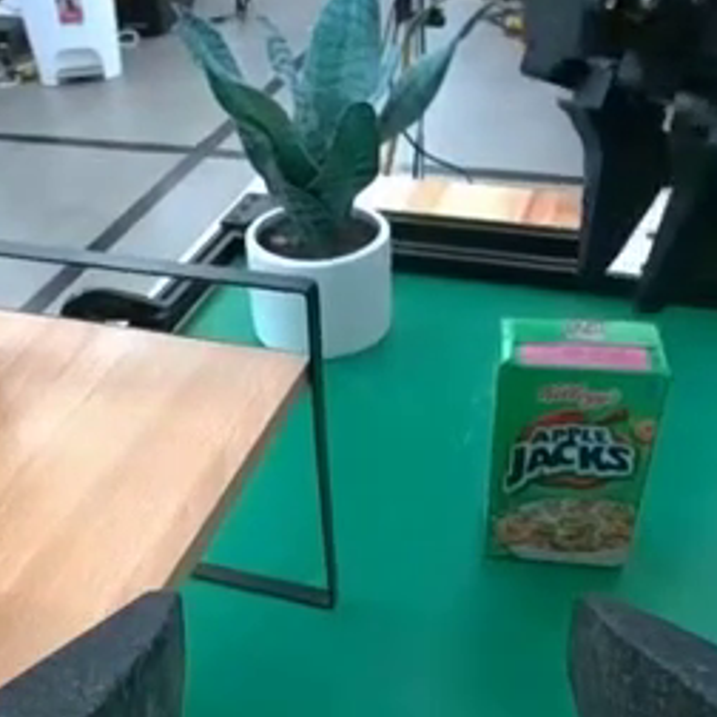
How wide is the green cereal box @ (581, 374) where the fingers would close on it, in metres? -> 0.073 metres
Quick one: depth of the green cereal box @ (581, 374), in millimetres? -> 404 millimetres
